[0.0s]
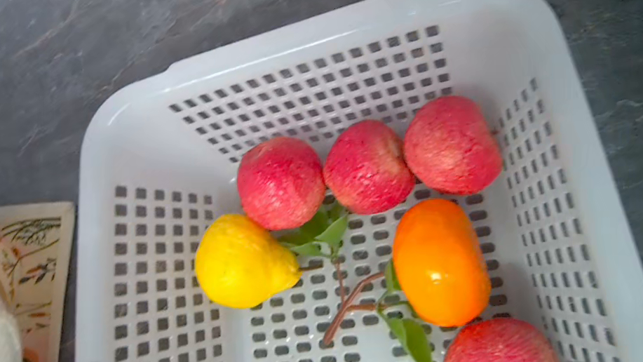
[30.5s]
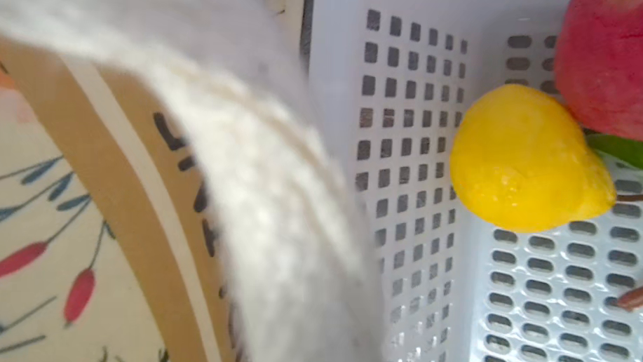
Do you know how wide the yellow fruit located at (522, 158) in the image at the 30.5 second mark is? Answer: Approximately 2.0 inches
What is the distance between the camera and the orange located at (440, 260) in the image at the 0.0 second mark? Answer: Approximately 9.5 inches
